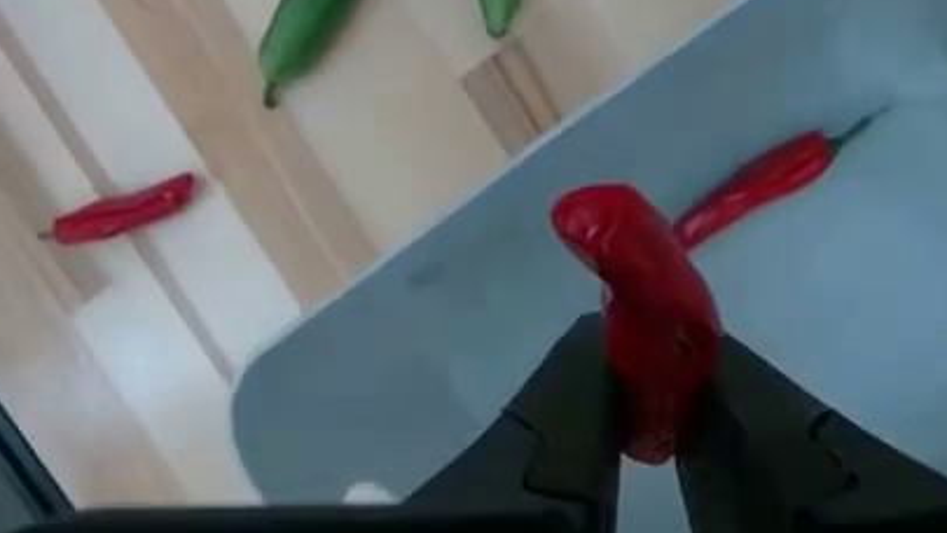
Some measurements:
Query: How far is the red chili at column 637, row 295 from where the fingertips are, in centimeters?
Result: 2.6 cm
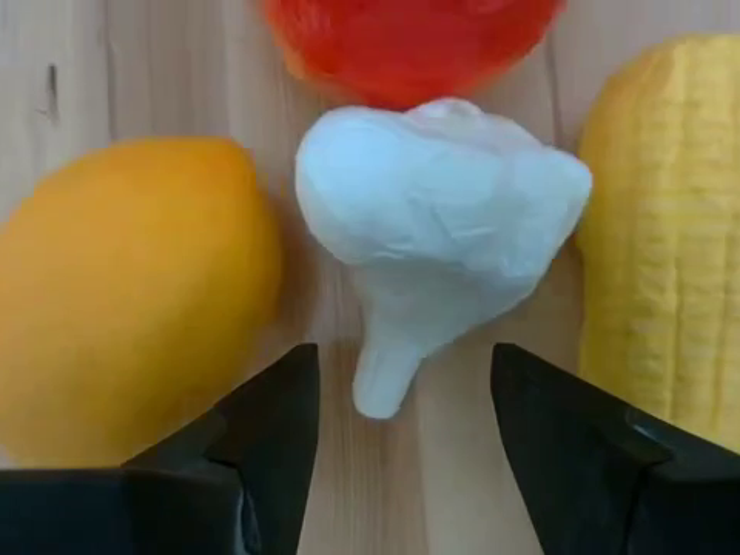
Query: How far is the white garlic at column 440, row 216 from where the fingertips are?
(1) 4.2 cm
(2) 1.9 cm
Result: (1) 4.2 cm
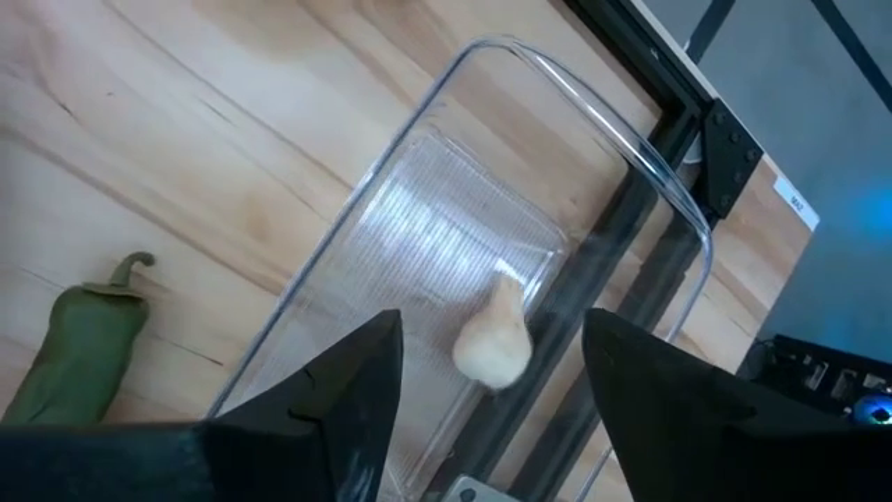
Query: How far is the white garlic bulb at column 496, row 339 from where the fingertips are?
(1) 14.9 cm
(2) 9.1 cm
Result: (1) 14.9 cm
